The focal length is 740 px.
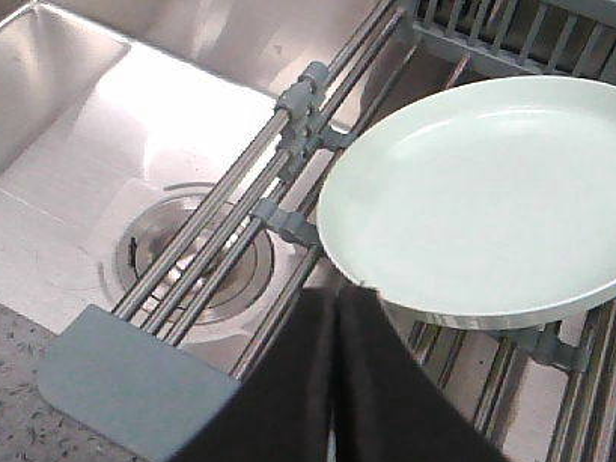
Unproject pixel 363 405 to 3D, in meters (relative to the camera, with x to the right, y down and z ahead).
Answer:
(0.006, 0.019, 0.085)

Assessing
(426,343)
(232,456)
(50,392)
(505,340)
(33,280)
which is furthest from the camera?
(33,280)

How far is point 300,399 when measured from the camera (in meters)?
0.085

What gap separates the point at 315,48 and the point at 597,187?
0.278m

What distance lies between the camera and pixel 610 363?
0.335 meters

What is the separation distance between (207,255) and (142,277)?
0.046 m

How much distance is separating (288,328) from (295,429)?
24 millimetres

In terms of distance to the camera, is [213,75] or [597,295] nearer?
[597,295]

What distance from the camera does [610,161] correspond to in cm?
37.6

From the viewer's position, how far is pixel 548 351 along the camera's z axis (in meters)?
0.356

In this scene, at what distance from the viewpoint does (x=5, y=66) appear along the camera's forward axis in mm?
637

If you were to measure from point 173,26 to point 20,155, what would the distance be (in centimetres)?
16.4

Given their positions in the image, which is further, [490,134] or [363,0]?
[363,0]

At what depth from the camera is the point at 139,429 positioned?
240 millimetres

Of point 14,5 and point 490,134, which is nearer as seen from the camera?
point 490,134

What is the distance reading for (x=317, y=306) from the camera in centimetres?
10.9

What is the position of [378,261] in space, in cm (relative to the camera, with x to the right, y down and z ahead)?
(3.5, 1.5, 36.9)

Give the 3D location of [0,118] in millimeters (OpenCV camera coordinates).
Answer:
(-242, -90, 601)

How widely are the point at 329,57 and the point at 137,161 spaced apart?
0.170 metres

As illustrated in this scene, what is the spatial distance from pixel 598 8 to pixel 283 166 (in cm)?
22.2

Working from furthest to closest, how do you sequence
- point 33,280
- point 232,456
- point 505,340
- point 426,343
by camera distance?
point 33,280 → point 426,343 → point 505,340 → point 232,456

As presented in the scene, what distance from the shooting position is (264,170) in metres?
0.377

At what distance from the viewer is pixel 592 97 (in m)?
0.403
